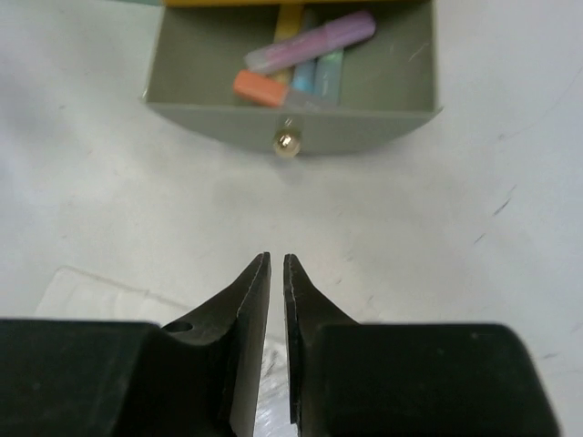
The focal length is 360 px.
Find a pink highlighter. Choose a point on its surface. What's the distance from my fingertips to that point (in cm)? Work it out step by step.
Where the fingertips would meet: pixel (276, 263), depth ≈ 14.9 cm
Pink highlighter: pixel (355, 27), depth ≈ 30.8 cm
Forward = object depth - fingertip depth = 30.8 - 14.9 = 15.9 cm
Right of the fingertips ≈ 6.2 cm
Down from the fingertips ≈ -18.7 cm
Straight-line distance = √(forward² + right² + down²) = √(15.9² + 6.2² + (-18.7)²) = 25.3 cm
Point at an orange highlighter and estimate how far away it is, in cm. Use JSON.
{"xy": [253, 86], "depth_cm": 29.2}
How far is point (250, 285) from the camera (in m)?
0.108
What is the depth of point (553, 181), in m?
0.318
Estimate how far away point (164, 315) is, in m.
0.314
